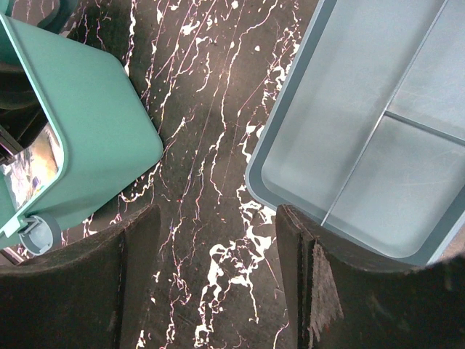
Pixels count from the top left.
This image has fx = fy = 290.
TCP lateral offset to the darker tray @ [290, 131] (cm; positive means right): +6
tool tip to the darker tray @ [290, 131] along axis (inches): 4
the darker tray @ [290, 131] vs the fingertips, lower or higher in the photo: higher
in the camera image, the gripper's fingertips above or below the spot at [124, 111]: below
